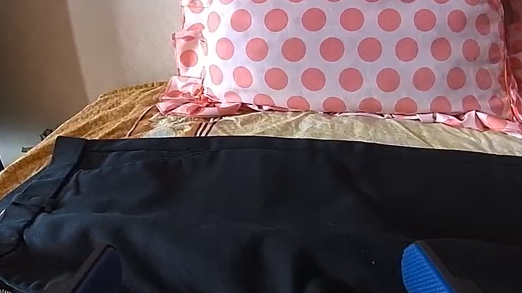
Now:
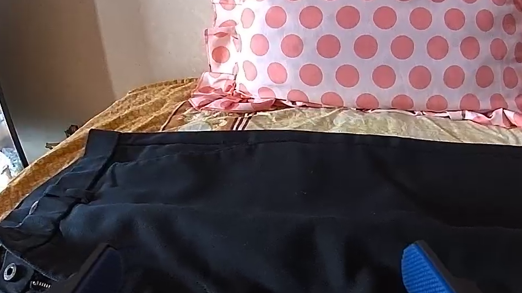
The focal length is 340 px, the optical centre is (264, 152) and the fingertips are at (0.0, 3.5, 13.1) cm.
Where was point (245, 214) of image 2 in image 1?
[202, 224]
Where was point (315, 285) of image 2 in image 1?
out of view
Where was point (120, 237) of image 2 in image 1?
[79, 247]
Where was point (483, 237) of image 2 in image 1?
[442, 250]
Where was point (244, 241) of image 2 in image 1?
[198, 252]
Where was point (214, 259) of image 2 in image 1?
[167, 270]
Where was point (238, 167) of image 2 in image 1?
[200, 175]
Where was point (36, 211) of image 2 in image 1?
[2, 220]
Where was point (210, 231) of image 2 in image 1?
[166, 242]
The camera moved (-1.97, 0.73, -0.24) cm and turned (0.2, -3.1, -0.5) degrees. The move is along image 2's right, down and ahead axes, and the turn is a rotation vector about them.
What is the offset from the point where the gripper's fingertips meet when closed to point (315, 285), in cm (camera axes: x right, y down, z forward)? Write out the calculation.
Same point in image 1: out of view, so can't triangulate
Depth by eye ≈ 17.7 cm
Right of the camera ≈ 2.8 cm
Down from the camera ≈ 7.4 cm
From the fingertips = (right, down, depth) - fingertips = (2.8, 7.4, 17.7) - (0.0, 3.5, 13.1) = (2.8, 3.9, 4.6) cm
Between the fingers? no
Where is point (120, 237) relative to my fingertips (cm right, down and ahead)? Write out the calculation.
Same point in image 1: (79, 247)
Lens distortion: too large to triangulate
Depth by eye ≈ 21.4 cm
Right of the camera ≈ -9.9 cm
Down from the camera ≈ 5.9 cm
From the fingertips = (right, down, depth) - fingertips = (-9.9, 5.9, 21.4) - (0.0, 3.5, 13.1) = (-9.9, 2.4, 8.3) cm
Between the fingers? no
